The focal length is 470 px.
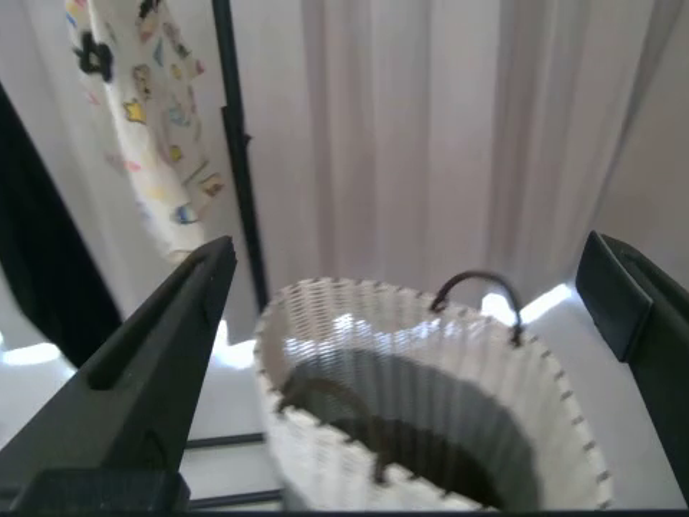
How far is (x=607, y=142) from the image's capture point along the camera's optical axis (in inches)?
47.06

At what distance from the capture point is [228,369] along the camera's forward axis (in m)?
1.187

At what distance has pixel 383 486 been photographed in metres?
0.457

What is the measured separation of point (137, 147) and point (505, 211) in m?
1.035

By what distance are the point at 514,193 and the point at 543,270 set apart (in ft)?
1.039

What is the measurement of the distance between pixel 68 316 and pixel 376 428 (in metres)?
0.538

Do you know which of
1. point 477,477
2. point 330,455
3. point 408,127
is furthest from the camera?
point 408,127

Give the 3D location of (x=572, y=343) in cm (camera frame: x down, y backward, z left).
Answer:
(23.3, -122.7, -62.0)

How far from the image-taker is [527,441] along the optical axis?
0.621 meters

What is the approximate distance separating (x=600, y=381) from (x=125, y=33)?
1192 millimetres

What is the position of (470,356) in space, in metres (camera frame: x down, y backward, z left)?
(0.151, -0.706, -0.193)

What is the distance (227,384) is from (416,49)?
0.899 metres

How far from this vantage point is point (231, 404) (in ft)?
3.588

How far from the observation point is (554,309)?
4.318 feet

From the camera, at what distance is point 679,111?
1.007 metres

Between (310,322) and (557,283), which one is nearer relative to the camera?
(310,322)

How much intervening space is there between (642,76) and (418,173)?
23.39 inches

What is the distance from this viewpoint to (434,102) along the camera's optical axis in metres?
1.085

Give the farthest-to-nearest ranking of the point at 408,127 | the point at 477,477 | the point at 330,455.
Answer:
the point at 408,127, the point at 477,477, the point at 330,455

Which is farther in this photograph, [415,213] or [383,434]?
[415,213]

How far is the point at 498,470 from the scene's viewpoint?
0.700m

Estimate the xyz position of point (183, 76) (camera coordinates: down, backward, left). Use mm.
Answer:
(-204, -531, 181)

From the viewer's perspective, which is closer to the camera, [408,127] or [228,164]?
[228,164]
